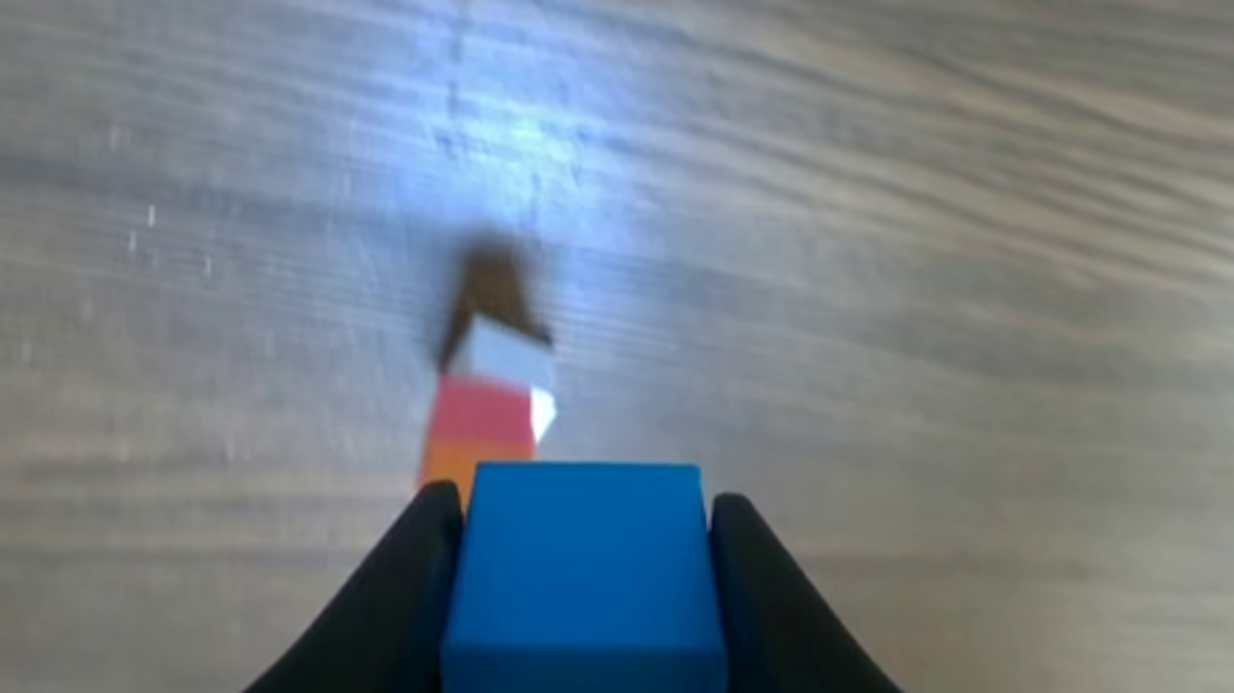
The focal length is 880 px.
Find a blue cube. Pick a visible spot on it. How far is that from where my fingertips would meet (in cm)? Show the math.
Where the fingertips would meet: pixel (582, 536), depth ≈ 9.9 cm
Blue cube: pixel (579, 643), depth ≈ 7.2 cm
Forward = object depth - fingertip depth = 7.2 - 9.9 = -2.7 cm
Right of the fingertips ≈ 0.0 cm
Down from the fingertips ≈ 0.1 cm
Straight-line distance = sqrt(forward^2 + right^2 + down^2) = sqrt((-2.7)^2 + 0.0^2 + 0.1^2) = 2.7 cm
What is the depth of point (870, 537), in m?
0.304
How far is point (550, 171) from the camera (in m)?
0.235
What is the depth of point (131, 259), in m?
0.241
